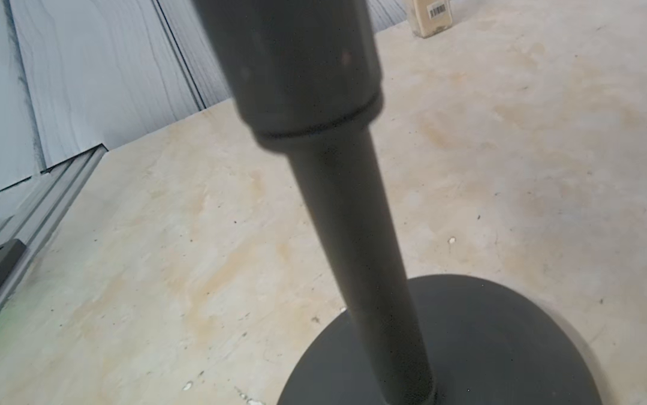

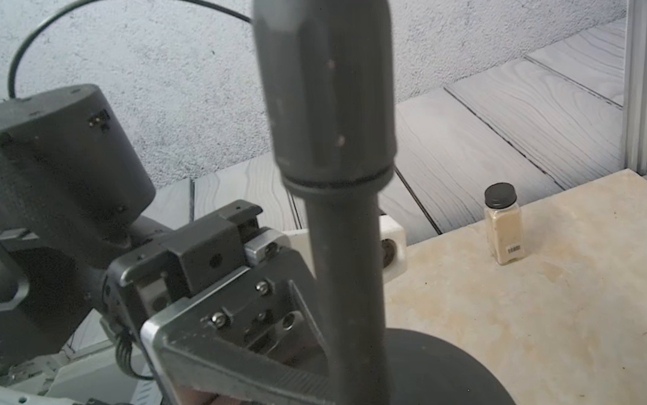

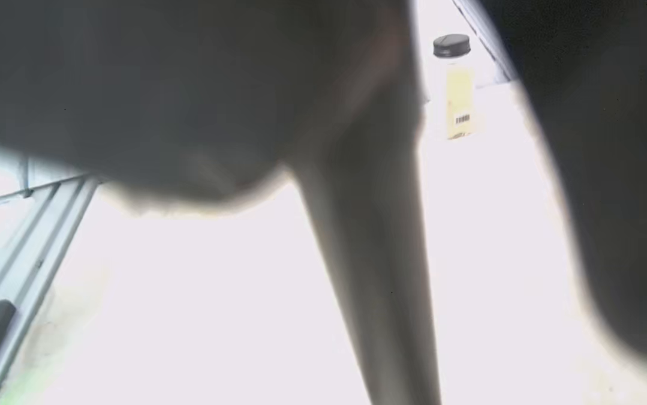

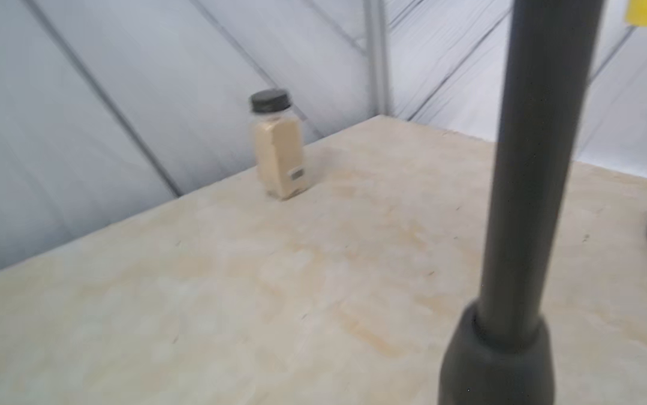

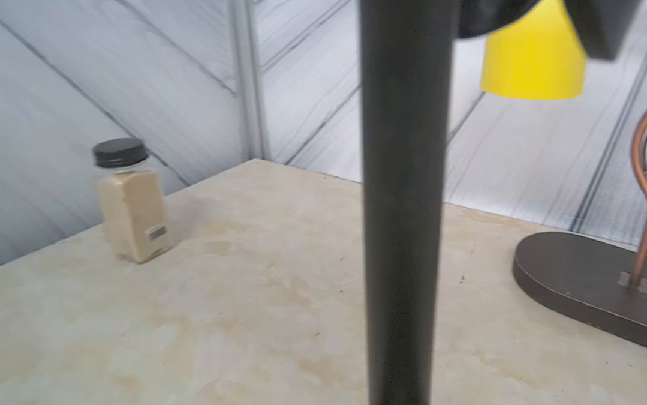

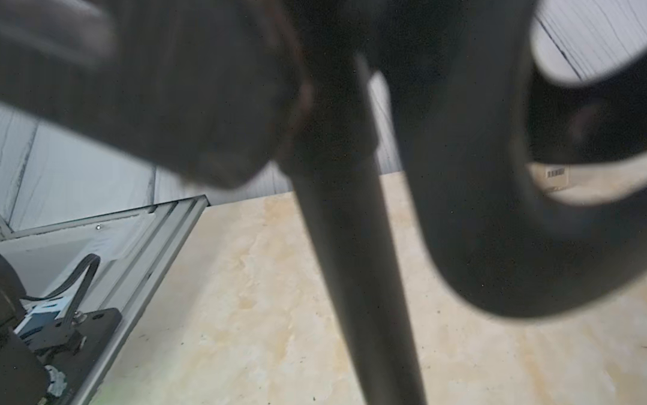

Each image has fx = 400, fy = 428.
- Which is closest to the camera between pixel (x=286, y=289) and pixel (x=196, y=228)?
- Pixel (x=286, y=289).
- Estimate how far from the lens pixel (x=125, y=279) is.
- Approximately 48.9 cm.
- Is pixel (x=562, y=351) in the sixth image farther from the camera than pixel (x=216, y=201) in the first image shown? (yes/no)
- No.
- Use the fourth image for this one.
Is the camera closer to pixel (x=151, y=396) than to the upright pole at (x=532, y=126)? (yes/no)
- No.
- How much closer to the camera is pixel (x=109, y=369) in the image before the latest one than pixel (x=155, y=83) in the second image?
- 23.0 cm.
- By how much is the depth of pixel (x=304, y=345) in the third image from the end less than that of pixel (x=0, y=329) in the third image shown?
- 9.1 cm.
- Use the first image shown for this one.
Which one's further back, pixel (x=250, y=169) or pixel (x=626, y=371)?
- Pixel (x=250, y=169).
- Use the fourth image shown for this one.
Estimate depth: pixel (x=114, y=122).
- Approximately 46.3 cm.
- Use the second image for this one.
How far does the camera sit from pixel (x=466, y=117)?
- Approximately 58.6 cm.
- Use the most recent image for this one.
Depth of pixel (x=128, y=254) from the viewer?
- Approximately 52.9 cm.
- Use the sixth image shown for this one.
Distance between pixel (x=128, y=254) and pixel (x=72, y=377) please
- Approximately 17.4 cm.
